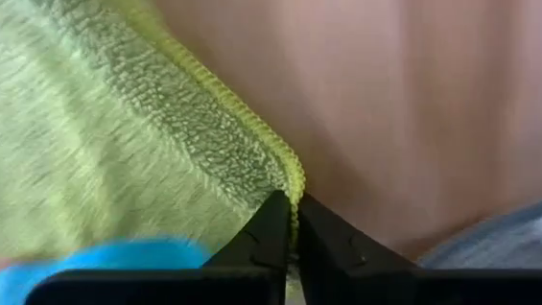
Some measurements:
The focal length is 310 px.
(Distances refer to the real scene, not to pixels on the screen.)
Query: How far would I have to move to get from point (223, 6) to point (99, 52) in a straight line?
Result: About 5.1 centimeters apart.
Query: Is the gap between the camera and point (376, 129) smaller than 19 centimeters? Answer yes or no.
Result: yes
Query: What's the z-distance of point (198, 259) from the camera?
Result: Its depth is about 11.9 centimeters.
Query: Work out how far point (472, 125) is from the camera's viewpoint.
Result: Approximately 8.9 centimeters.
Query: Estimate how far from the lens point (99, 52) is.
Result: The camera is 11.5 centimeters from point (99, 52).
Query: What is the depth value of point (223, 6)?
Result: 10.4 centimeters or so.
